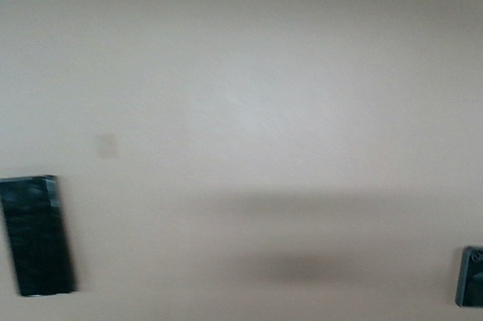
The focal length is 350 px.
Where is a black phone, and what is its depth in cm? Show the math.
Location: (30, 200)
Edges: (26, 177), (47, 295)
Size in the image = √((47 − 26)² + (295 − 177)²) = 120 px
Physical size ≈ 15.7 cm
Depth = focal length × physical size ÷ size in the image = 350 × 15.7 ÷ 120 = 45.8 cm
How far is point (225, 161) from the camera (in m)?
0.437
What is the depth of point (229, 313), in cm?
47.4
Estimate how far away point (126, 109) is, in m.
0.423
